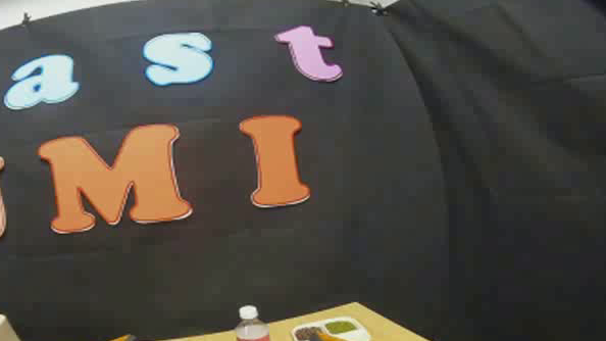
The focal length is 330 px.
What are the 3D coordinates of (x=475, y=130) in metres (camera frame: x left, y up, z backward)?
(-0.524, 0.157, -0.901)

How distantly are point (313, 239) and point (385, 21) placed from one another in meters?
0.88

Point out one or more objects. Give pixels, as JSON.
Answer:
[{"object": "white dish", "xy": [333, 327]}]

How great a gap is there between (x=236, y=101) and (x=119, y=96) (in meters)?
0.29

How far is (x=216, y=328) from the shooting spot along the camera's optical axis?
722mm

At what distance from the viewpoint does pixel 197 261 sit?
0.73m

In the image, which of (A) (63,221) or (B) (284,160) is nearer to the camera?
(A) (63,221)

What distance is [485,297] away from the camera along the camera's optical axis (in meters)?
0.86

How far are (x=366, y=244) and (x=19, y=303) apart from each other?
3.134ft

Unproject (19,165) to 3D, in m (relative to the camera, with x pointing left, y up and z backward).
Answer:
(0.659, 0.046, -0.590)

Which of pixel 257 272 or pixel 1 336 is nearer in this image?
pixel 1 336

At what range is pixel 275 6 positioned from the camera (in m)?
0.90

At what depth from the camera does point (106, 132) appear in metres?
0.68

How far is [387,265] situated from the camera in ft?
3.01

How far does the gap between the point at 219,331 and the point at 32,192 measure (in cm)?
62.3

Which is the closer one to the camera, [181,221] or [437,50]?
[181,221]

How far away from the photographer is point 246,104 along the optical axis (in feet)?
2.68

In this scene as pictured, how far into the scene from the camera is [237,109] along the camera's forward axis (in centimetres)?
80.7
